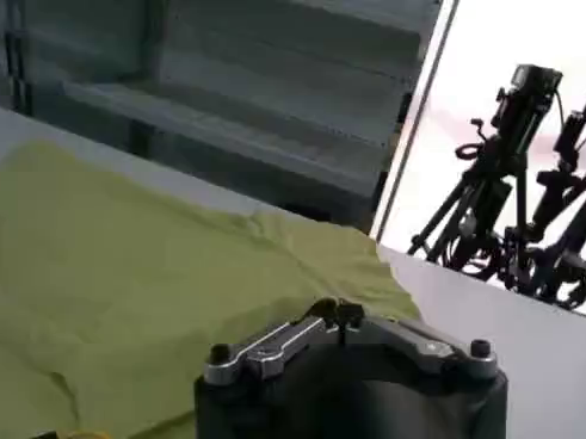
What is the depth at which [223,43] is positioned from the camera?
51.42 inches

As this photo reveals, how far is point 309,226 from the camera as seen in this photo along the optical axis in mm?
487

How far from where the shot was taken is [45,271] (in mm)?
324

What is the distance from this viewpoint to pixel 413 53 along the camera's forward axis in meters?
1.102

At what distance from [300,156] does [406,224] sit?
1.713 feet

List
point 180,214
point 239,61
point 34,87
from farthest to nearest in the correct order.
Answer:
1. point 239,61
2. point 34,87
3. point 180,214

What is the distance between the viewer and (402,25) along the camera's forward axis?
789mm

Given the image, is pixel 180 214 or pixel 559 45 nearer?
pixel 180 214

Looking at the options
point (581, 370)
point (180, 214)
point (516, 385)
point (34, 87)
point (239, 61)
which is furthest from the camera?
point (239, 61)

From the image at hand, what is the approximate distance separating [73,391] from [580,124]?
3.299ft

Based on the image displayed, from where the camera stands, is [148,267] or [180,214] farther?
[180,214]

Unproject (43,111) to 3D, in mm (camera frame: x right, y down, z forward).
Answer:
(-666, -289, 1122)

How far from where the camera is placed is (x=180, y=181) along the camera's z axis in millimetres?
537

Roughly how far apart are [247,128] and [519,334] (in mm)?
905

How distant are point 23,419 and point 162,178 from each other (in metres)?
0.359

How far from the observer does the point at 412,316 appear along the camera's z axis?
35.7 cm

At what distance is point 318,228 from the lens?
489 mm

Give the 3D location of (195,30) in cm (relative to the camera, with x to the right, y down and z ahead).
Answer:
(-31.6, -61.5, 132.8)

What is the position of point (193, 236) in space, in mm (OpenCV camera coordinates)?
(-100, 18, 415)

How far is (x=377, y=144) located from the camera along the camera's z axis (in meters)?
1.216

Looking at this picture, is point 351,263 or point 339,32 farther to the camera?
point 339,32

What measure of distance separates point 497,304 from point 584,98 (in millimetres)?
1084

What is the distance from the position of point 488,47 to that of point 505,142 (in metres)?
0.436
